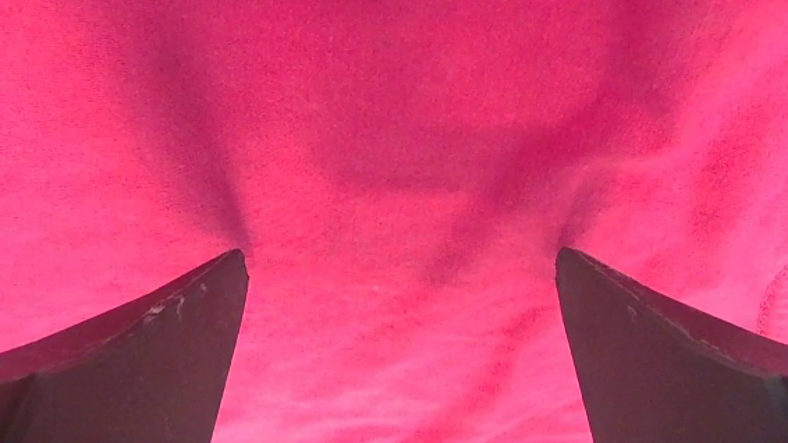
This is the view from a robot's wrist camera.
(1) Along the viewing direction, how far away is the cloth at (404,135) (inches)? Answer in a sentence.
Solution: The depth is 5.2 in.
